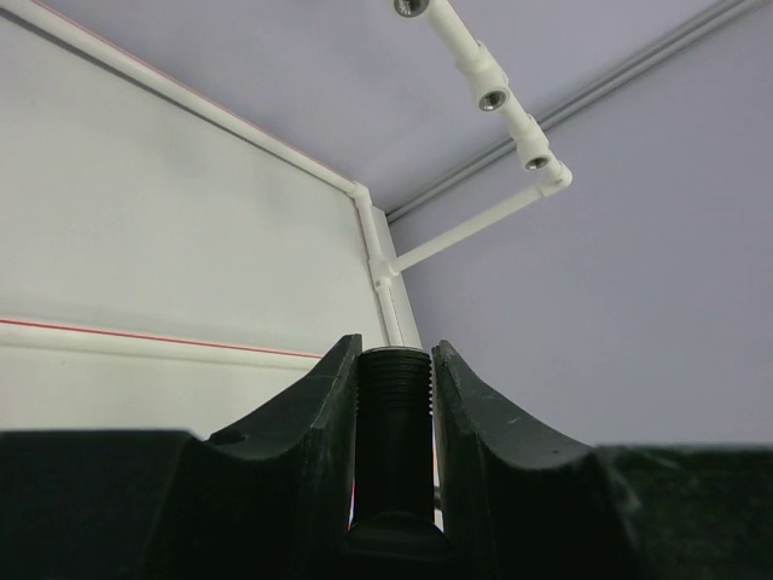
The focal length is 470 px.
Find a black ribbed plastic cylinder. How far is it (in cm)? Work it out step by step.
Pixel: (393, 458)
Endpoints: (393, 347), (393, 510)
Apparent size = 510 - 347 = 163 px
Physical size ≈ 4.2 cm
Depth = focal length · physical size / apparent size = 470 · 4.2 / 163 = 12.1 cm
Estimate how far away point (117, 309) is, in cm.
47.3
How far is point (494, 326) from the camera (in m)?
0.927
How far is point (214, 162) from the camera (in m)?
0.679
